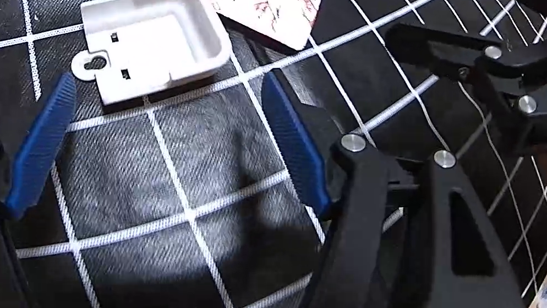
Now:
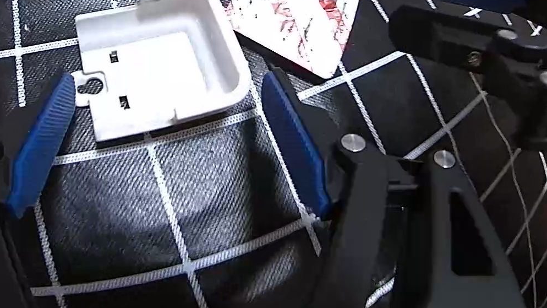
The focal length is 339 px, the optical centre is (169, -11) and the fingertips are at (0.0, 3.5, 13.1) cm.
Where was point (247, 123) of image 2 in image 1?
[231, 89]
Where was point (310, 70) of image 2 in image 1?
[282, 42]
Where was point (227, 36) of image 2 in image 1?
[210, 15]
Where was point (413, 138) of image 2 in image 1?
[383, 102]
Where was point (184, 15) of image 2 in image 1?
[173, 0]
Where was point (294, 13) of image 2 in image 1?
out of view
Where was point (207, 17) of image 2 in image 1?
[193, 1]
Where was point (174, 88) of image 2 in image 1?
[167, 59]
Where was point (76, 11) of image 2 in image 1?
[79, 1]
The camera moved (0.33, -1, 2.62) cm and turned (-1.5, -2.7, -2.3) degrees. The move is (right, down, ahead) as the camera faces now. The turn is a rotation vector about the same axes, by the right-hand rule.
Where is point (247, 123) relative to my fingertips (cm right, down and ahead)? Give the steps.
In image 1: (231, 89)
Lens distortion: too large to triangulate
Estimated depth ~ 12.7 cm
Right of the camera ~ 3.2 cm
Down from the camera ~ 5.4 cm
From the fingertips = (right, down, depth) - fingertips = (3.2, 5.4, 12.7) - (0.0, 3.5, 13.1) = (3.2, 1.9, -0.4) cm
Between the fingers? maybe
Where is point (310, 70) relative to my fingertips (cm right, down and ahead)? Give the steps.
In image 1: (282, 42)
Lens distortion: too large to triangulate
Estimated depth ~ 13.6 cm
Right of the camera ~ 6.2 cm
Down from the camera ~ 3.5 cm
From the fingertips = (right, down, depth) - fingertips = (6.2, 3.5, 13.6) - (0.0, 3.5, 13.1) = (6.2, 0.0, 0.5) cm
Between the fingers? no
